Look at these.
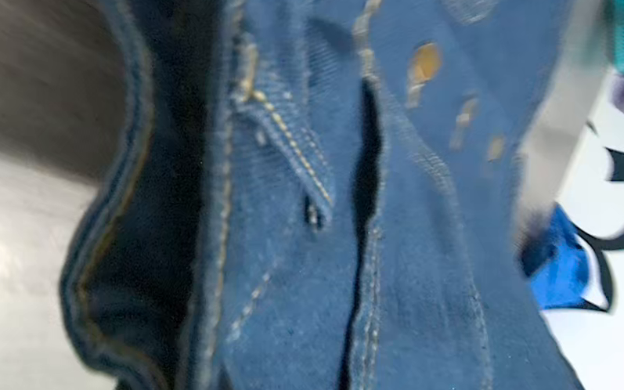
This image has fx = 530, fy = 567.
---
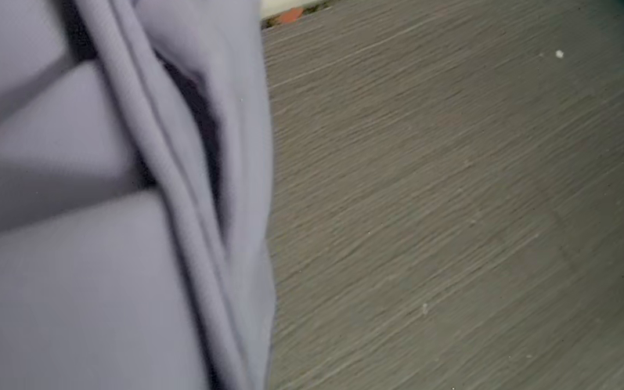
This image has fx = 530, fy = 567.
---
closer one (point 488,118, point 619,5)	point 488,118
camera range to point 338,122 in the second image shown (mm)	415
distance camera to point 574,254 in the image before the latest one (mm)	762
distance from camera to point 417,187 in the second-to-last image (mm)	224
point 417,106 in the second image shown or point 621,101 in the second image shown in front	point 417,106 in the second image shown
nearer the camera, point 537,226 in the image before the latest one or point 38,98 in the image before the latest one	point 38,98 in the image before the latest one
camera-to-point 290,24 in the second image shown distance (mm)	420
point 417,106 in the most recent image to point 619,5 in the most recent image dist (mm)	270
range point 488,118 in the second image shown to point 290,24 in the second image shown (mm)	175
